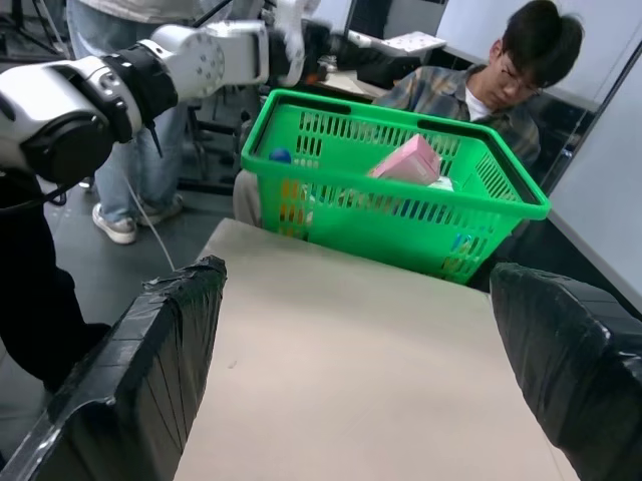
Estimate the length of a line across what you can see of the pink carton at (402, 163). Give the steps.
Actual size ≈ 6.0 cm
Opposite edges: (393, 152), (418, 184)
Size in the image = √((418 - 393)² + (184 - 152)²) = 41 px
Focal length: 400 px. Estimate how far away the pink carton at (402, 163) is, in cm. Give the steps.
Distance from the camera = focal length × actual size / size in the image = 400 × 6.0 / 41 = 58.5 cm
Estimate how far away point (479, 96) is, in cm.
102.4
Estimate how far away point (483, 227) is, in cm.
54.4
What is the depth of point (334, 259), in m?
0.53
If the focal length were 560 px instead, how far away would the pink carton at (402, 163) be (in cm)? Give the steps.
Distance from the camera = focal length × actual size / size in the image = 560 × 6.0 / 41 = 82.0 cm
